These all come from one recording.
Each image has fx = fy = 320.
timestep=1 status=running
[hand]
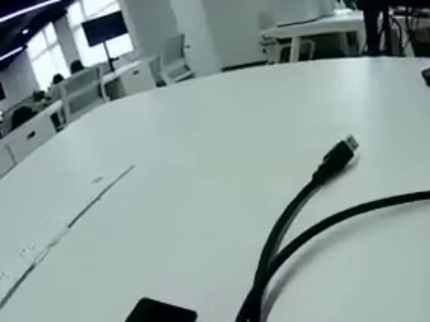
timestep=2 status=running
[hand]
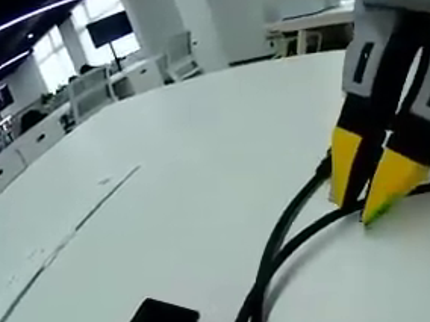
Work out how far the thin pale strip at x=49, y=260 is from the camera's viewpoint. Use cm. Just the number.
28.2
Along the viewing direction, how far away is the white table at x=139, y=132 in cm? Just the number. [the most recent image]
54.4
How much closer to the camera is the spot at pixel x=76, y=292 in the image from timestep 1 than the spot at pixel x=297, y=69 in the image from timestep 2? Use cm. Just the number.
35.0
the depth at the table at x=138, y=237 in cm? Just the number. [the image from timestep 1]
24.5
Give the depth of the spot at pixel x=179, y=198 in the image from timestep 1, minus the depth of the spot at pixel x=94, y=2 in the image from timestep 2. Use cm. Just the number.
-487.4
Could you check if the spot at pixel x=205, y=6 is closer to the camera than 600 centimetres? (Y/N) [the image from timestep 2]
Y
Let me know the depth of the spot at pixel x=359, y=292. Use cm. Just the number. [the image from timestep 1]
13.5
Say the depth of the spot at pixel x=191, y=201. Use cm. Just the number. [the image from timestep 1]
26.6
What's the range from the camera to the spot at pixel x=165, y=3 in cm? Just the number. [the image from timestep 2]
377.4
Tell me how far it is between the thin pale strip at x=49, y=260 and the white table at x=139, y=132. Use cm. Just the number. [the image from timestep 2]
30.1
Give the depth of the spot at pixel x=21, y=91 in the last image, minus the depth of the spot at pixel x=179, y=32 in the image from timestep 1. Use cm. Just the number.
181.0
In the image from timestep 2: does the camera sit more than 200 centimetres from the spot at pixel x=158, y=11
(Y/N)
Y
